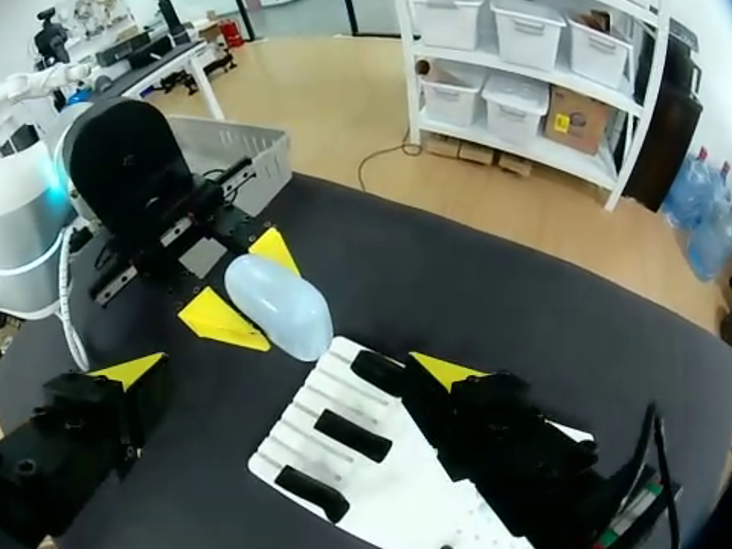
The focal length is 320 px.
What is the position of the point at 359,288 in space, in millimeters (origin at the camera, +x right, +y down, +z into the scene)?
(-7, 16, 349)

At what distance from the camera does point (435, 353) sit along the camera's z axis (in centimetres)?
30.4

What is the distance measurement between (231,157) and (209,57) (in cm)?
330.4

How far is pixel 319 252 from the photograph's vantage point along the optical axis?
379mm

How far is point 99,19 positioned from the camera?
6.203 ft

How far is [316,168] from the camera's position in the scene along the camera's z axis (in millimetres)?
1636

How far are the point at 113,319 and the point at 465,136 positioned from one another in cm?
158.4

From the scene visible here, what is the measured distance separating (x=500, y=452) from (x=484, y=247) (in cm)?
33.1

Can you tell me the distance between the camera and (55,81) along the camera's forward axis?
707 mm

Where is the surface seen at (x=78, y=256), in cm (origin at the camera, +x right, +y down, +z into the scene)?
(-51.1, -2.0, 41.1)

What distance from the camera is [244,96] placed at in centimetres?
227.7

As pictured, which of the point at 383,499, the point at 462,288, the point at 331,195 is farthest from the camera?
the point at 331,195

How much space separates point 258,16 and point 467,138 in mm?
3465

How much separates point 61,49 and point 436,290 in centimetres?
338.1

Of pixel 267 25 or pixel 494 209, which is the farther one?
pixel 267 25

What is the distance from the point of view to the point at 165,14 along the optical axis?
1957 mm

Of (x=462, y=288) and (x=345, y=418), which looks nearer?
(x=345, y=418)

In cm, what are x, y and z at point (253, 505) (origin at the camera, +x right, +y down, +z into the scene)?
(-8.7, 21.6, 22.8)

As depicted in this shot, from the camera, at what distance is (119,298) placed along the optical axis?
0.360 meters

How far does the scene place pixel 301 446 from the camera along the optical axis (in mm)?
255

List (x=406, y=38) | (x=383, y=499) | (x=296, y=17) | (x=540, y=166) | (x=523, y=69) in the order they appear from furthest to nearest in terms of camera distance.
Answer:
1. (x=296, y=17)
2. (x=540, y=166)
3. (x=406, y=38)
4. (x=523, y=69)
5. (x=383, y=499)

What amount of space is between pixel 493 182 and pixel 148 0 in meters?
4.759

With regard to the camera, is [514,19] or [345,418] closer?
[345,418]
